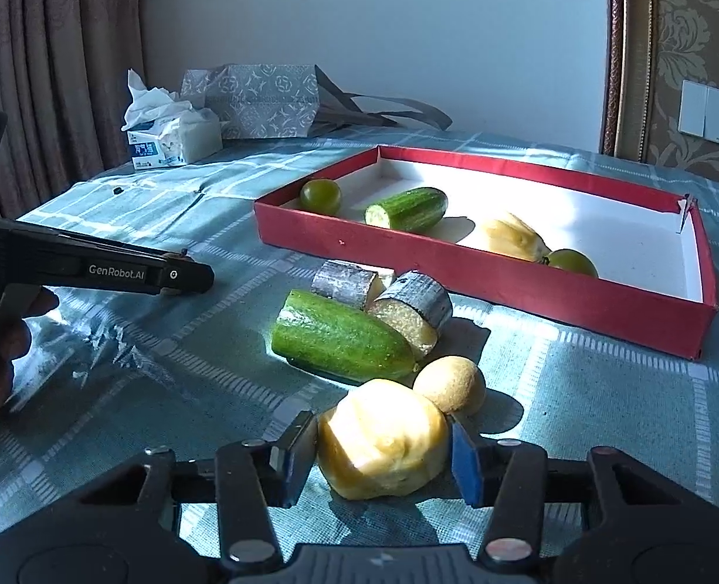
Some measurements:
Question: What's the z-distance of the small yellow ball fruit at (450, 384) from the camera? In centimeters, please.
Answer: It's roughly 16.4 cm from the lens.

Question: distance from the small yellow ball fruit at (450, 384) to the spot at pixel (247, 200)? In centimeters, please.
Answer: It's about 32.8 cm.

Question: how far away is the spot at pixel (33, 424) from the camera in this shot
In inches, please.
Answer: 7.0 in, roughly.

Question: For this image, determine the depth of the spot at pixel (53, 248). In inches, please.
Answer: About 6.5 in.

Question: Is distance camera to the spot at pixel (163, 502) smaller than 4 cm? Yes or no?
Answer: No.

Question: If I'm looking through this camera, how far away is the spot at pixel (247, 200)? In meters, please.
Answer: I'd estimate 0.428 m.

